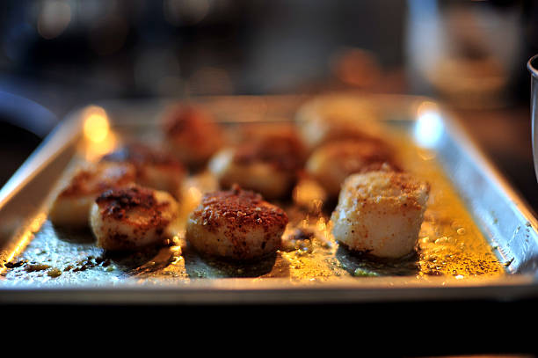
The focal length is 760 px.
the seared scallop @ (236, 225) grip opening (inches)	1.6
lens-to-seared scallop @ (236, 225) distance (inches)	12.4
